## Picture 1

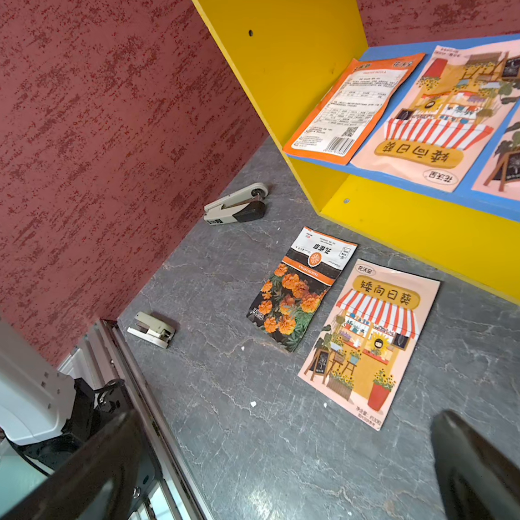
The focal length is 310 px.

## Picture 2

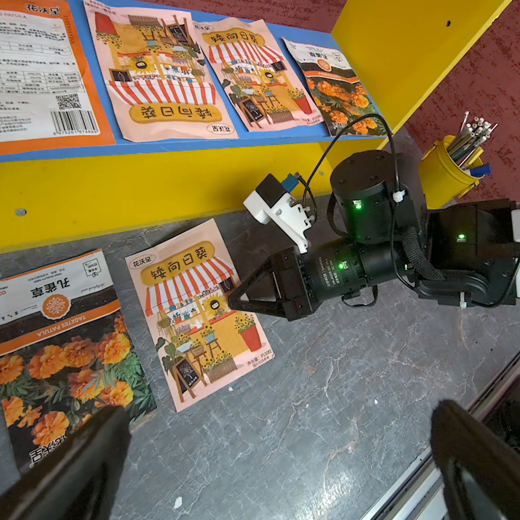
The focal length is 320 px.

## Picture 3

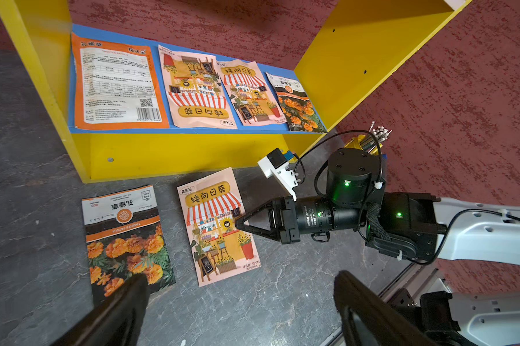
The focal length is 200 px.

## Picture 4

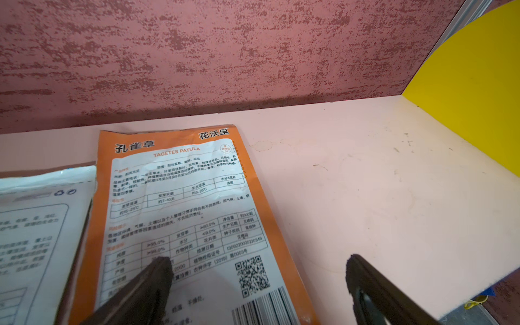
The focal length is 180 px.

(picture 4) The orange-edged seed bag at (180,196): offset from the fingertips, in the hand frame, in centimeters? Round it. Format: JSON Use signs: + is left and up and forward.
{"left_cm": 5, "up_cm": 1, "forward_cm": 4}

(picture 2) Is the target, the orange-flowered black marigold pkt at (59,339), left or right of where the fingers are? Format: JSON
{"estimate": "left"}

